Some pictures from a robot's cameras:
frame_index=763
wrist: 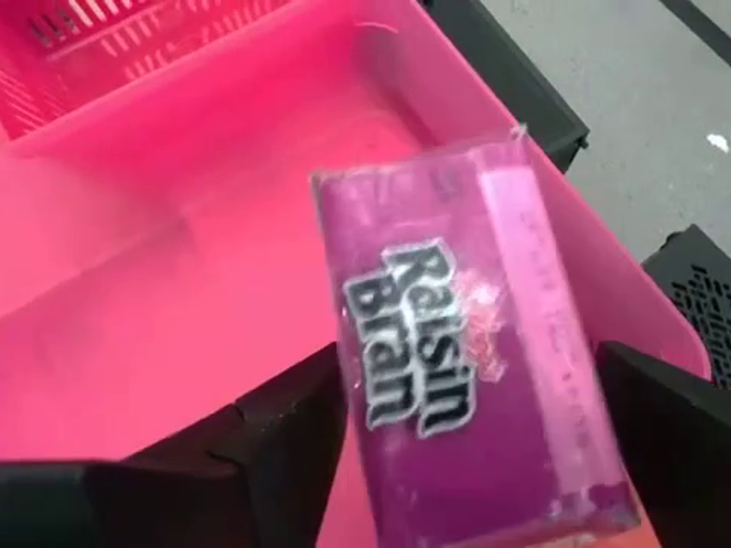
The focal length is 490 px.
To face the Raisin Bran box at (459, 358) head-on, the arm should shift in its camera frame up.
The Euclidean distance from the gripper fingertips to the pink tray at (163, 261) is 16 cm.
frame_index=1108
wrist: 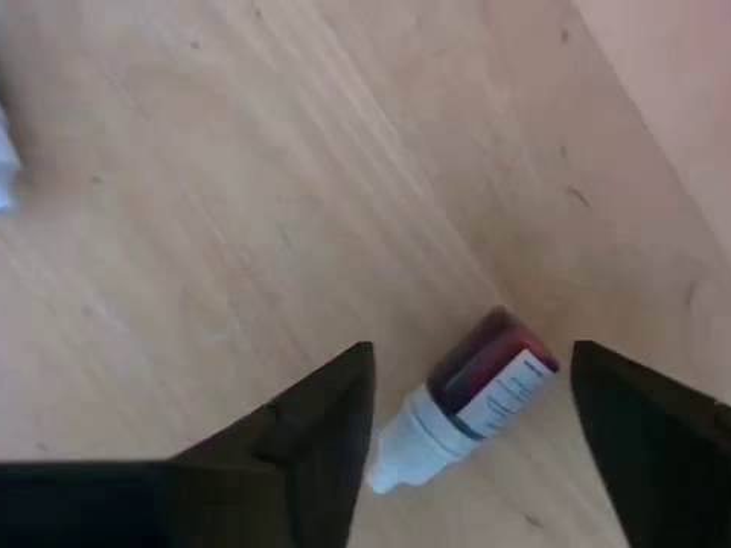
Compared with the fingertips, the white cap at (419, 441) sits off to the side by 1 cm left.
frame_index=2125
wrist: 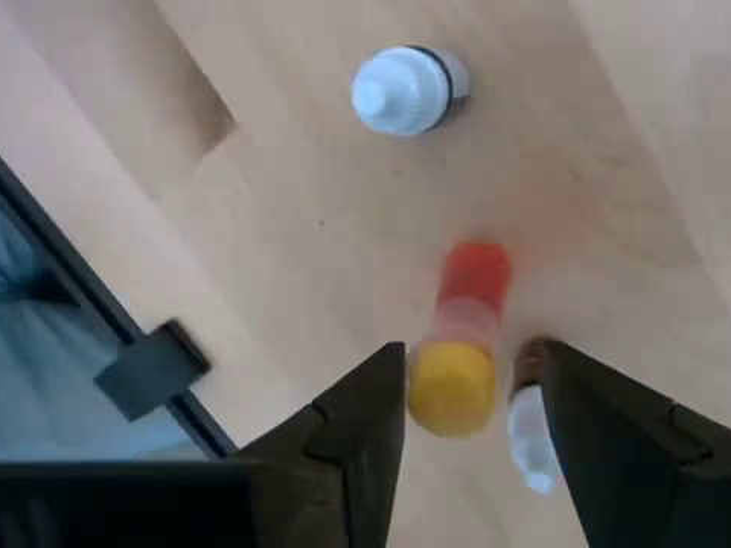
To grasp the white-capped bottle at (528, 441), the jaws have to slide right.
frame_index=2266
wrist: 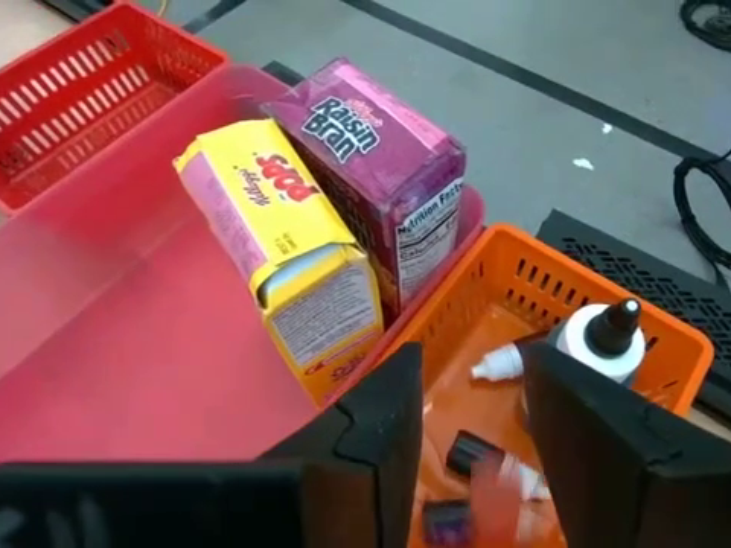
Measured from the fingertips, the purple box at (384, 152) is 9 cm away.
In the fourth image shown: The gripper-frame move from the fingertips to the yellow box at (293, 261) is 5 cm left, 1 cm up and 5 cm forward.
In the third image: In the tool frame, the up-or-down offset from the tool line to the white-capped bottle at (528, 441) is 3 cm down.
